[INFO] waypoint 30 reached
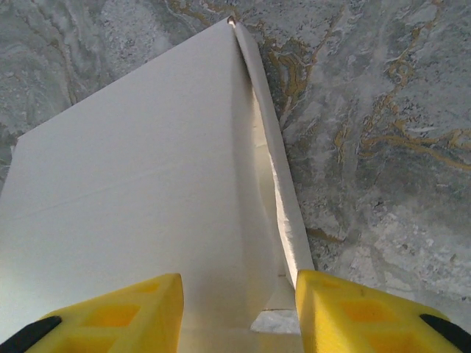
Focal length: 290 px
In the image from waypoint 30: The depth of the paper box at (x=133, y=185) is 0.148 m.
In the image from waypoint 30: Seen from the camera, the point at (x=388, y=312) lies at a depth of 0.065 m.
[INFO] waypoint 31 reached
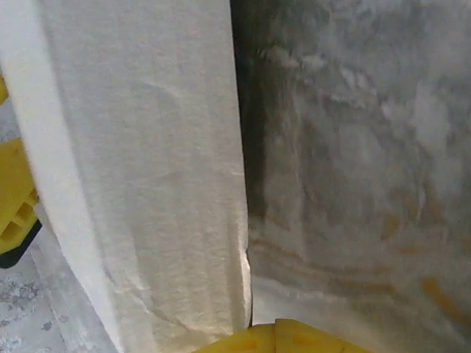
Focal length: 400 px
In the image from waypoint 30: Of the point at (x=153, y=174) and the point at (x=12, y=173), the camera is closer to the point at (x=153, y=174).
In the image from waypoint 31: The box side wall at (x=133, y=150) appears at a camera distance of 0.068 m.
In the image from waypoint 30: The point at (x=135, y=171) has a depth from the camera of 0.149 m.
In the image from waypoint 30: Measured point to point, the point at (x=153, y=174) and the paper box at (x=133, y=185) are 0.015 m apart.
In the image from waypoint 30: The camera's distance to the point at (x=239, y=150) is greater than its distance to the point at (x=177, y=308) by 0.040 m.
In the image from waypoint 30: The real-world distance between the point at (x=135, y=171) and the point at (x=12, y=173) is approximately 0.135 m.
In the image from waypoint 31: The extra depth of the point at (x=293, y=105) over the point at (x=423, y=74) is 0.023 m.
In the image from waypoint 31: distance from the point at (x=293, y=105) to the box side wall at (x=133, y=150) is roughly 0.031 m
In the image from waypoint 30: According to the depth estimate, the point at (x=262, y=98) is 0.142 m from the camera.
